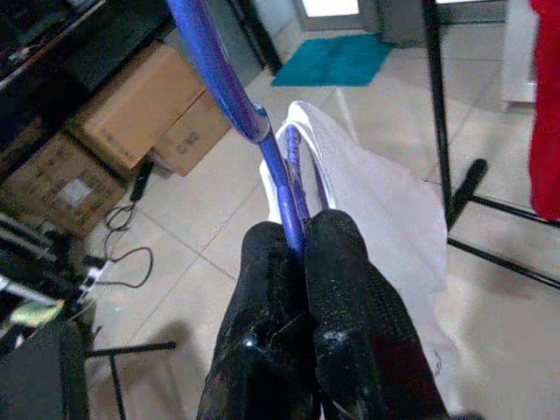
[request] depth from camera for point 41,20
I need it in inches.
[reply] 41.2in
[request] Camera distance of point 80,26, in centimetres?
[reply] 110.9cm
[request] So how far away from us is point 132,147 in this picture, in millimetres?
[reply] 1353mm
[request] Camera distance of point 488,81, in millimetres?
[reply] 1156mm
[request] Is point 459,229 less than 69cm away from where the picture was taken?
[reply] No
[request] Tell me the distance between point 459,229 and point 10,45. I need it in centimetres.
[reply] 134.1cm
